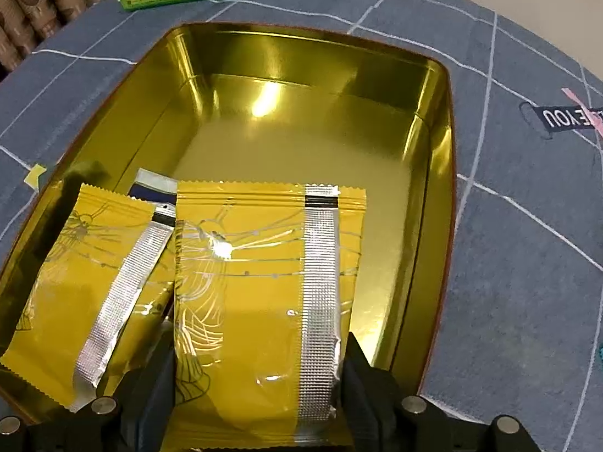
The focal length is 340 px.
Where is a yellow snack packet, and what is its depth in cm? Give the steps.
Pixel: (265, 257)
Opposite edges: (175, 312), (349, 319)
Apparent size = √((349 − 175)² + (319 − 312)²) = 174 px
Real size ≈ 5.8 cm
Distance from the camera = focal length × real size / apparent size = 340 × 5.8 / 174 = 11.3 cm
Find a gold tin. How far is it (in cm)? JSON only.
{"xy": [223, 101], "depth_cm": 21.2}
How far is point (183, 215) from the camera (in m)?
0.125
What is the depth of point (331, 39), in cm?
16.6
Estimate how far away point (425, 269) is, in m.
0.133
